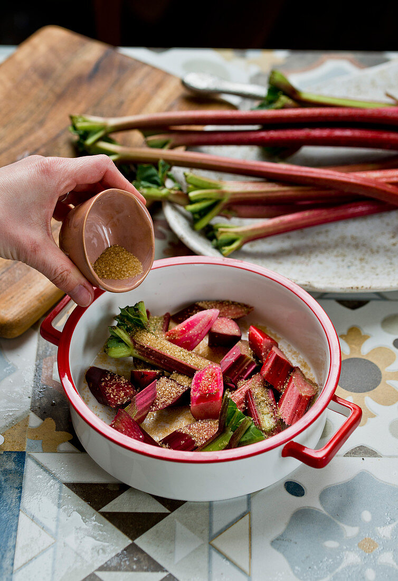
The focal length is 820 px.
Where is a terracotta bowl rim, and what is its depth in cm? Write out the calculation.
Location: (148, 222)
Endpoints: (115, 187), (119, 292)
Size in pixels = √((119 - 115)² + (292 - 187)²) = 105 px
Real size ≈ 7.2 cm
Distance from the camera = focal length · real size / size in pixels = 820 · 7.2 / 105 = 56.2 cm
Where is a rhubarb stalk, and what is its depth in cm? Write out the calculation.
Location: (289, 223)
Endpoints: (211, 239), (394, 205)
Size in pixels = √((394 - 211)² + (239 - 205)²) = 186 px
Real size ≈ 16.5 cm
Distance from the camera = focal length · real size / size in pixels = 820 · 16.5 / 186 = 72.7 cm
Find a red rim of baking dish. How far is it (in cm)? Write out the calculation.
Location: (222, 453)
Endpoints: (66, 395), (340, 356)
Size in pixels = √((340 - 66)² + (395 - 356)²) = 277 px
Real size ≈ 17.9 cm
Distance from the camera = focal length · real size / size in pixels = 820 · 17.9 / 277 = 53.0 cm
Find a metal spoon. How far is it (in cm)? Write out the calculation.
Location: (220, 86)
Endpoints: (181, 80), (265, 93)
Size in pixels = √((265 - 181)² + (93 - 80)²) = 85 px
Real size ≈ 8.9 cm
Distance from the camera = focal length · real size / size in pixels = 820 · 8.9 / 85 = 85.9 cm
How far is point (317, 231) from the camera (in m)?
0.75
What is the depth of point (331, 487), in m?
0.56
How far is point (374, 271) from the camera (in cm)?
69.8
